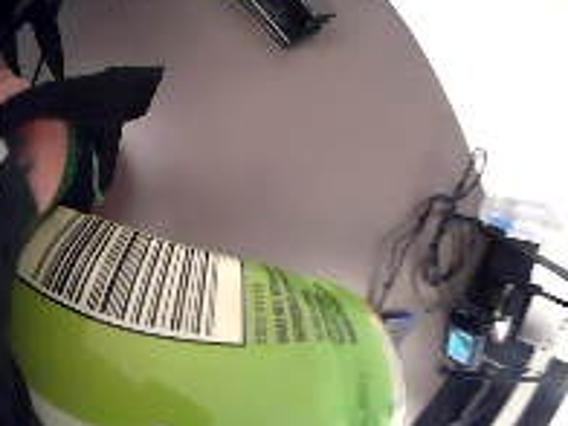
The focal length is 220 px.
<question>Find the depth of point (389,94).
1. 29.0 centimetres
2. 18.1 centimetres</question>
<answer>1</answer>
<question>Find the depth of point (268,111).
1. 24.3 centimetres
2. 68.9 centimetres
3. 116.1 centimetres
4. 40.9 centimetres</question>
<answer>1</answer>
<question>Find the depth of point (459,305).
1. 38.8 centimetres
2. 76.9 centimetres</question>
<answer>1</answer>
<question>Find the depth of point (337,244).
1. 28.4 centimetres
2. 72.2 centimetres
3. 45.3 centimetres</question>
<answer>1</answer>
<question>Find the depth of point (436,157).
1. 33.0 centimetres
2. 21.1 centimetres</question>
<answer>1</answer>
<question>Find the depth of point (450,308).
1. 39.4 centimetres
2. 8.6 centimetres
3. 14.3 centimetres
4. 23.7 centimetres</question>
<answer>1</answer>
